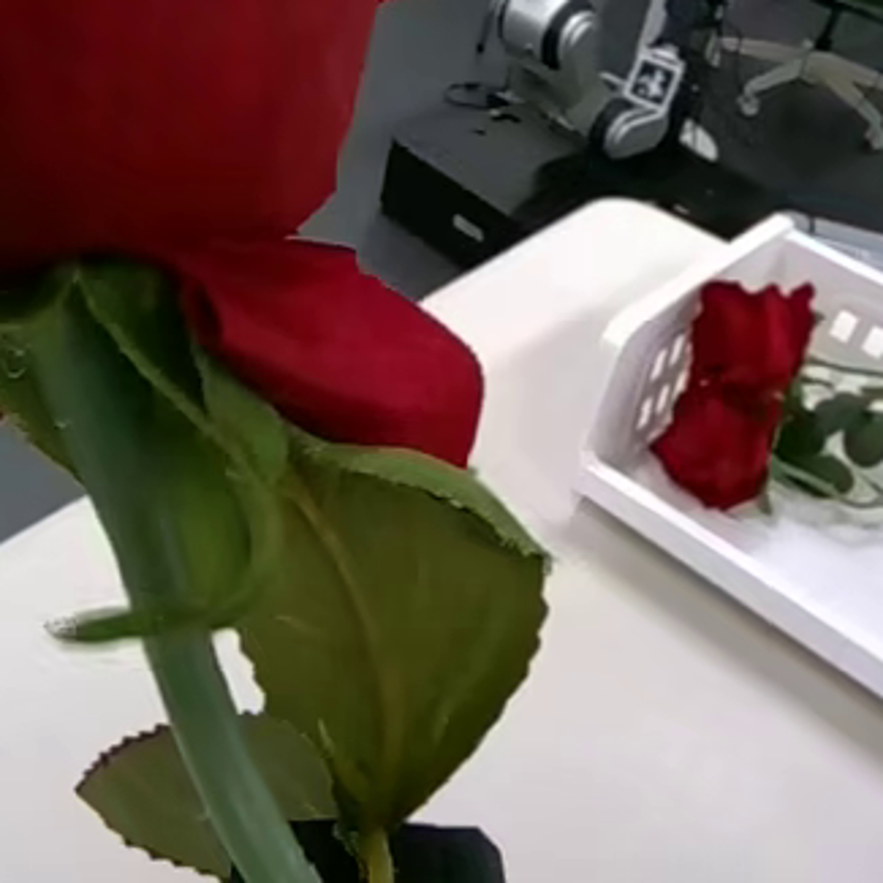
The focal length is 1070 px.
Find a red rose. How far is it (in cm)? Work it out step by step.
Location: (713, 446)
Edge pixels: (701, 502), (724, 393)
Apparent size = √((724 - 701)² + (502 - 393)²) = 111 px
True size ≈ 7.2 cm
Depth = focal length · true size / apparent size = 1070 · 7.2 / 111 = 69.4 cm
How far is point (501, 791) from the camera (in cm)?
51.0
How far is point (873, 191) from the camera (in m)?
2.96
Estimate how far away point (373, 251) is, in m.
2.38
